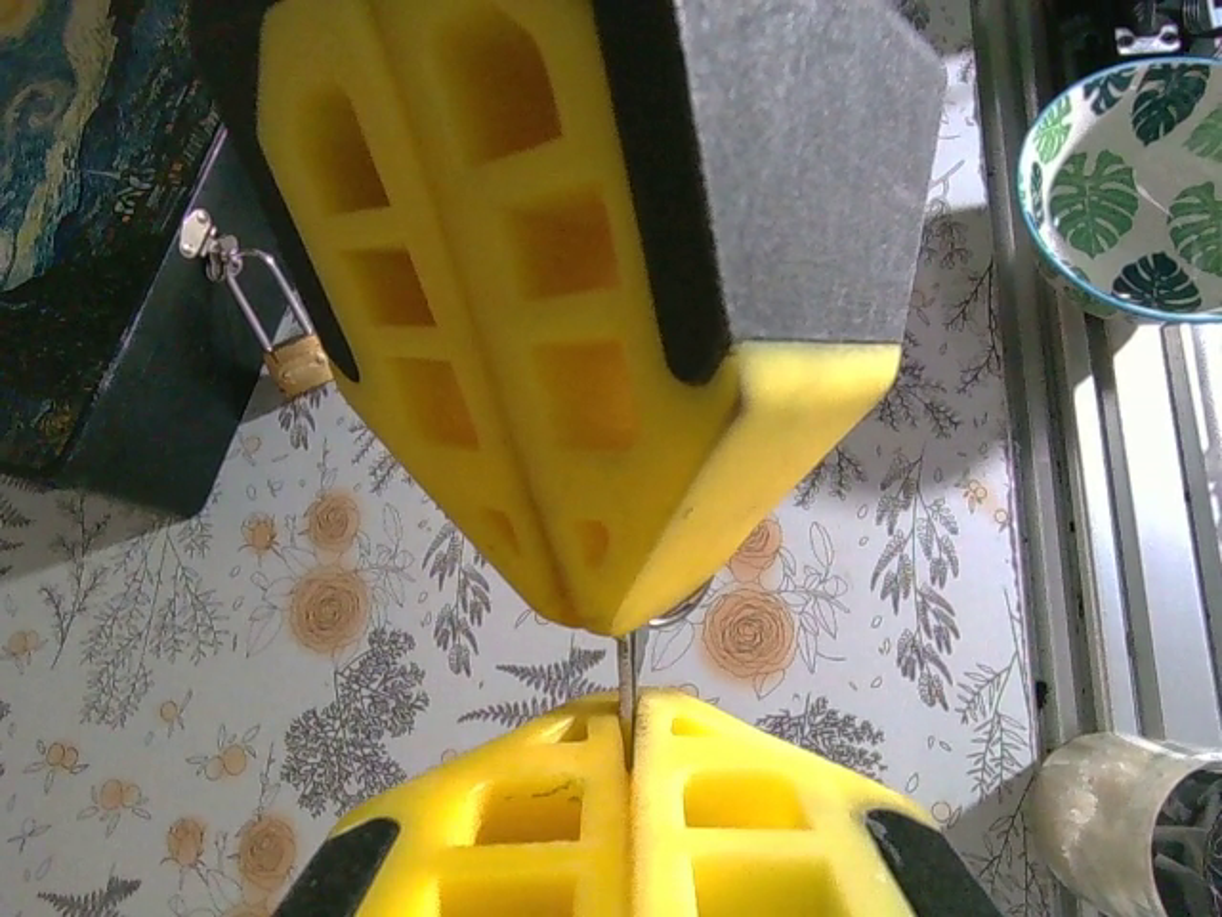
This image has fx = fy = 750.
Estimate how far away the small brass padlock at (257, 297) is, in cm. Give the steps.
True span ~ 9.6 cm
Edge pixels: (193, 210), (320, 384)
Span in pixels = sqrt((320 - 193)**2 + (384 - 210)**2) = 215 px
Depth = focal length * true span / span in pixels = 750 * 9.6 / 215 = 33.5 cm
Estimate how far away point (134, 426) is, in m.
0.321
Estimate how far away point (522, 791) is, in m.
0.071
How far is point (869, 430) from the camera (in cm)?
33.7
